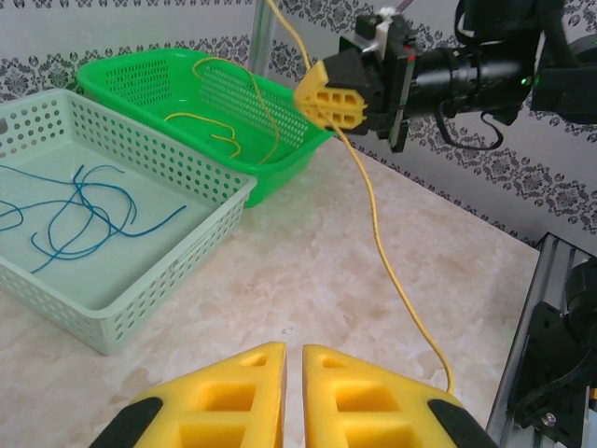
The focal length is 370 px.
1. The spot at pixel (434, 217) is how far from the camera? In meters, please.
0.629 m
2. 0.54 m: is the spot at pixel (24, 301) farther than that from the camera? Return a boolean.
False
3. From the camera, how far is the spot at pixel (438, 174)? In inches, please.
29.6 in
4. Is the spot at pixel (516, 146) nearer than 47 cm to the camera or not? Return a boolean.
False
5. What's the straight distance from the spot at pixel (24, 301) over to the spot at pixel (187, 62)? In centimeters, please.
52.5 cm
